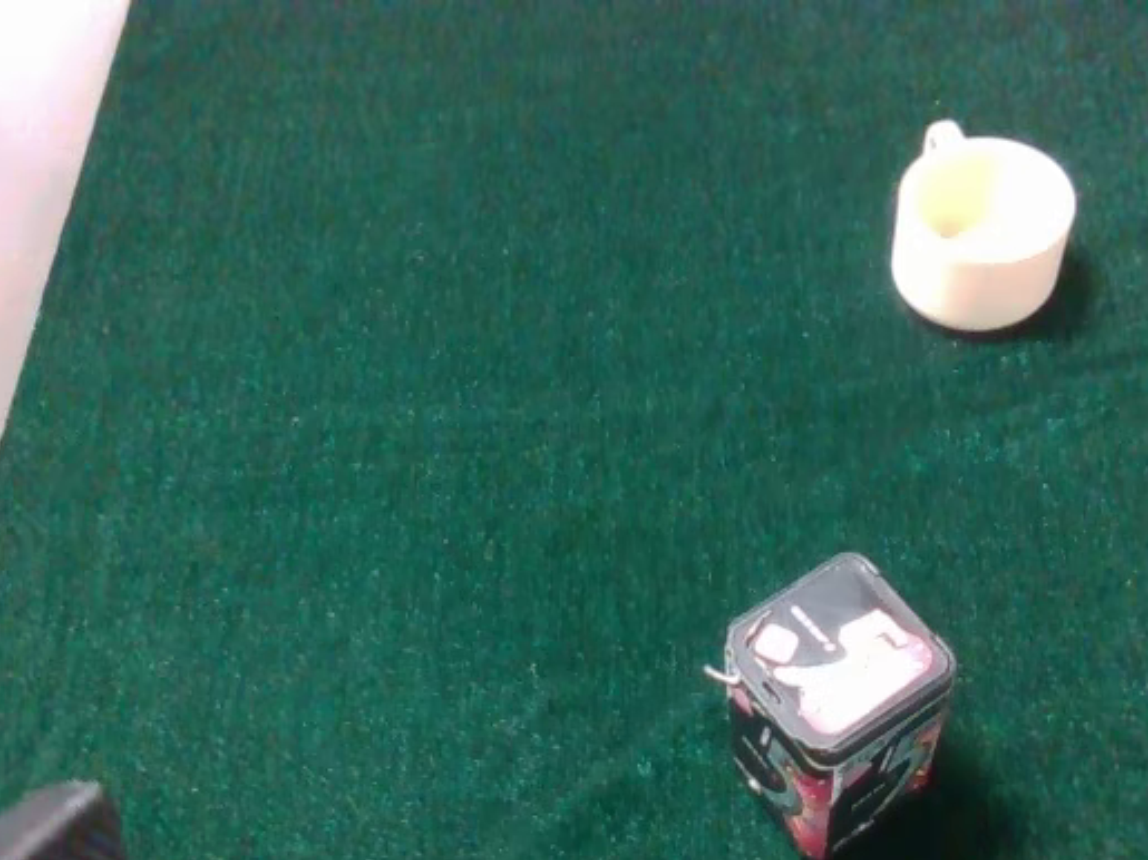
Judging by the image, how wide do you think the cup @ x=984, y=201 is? 56 mm.
